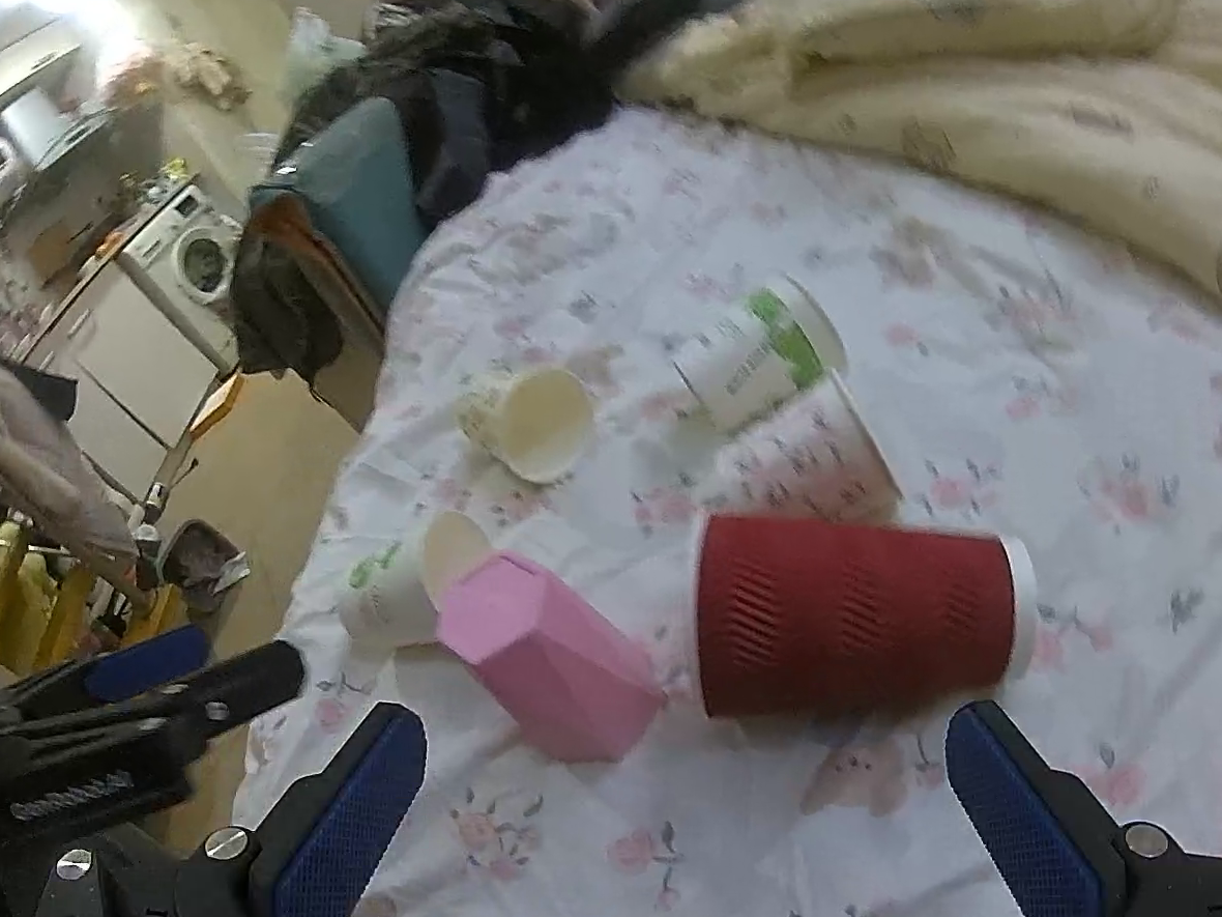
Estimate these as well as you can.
Query: how wide would u say the pink hexagonal cup @ <581, 690> is
(in centimeters)
Result: 5.4
Query: which is nearer, the pink hexagonal cup @ <581, 690> or the green-print cup @ <770, 349>
Result: pink hexagonal cup
Query: Judging by the image, how wide do you think the red cup @ <816, 621> is in centimeters?
Result: 7.0
Query: Say the depth of the red cup @ <816, 621>. (in centimeters)
Result: 21.4
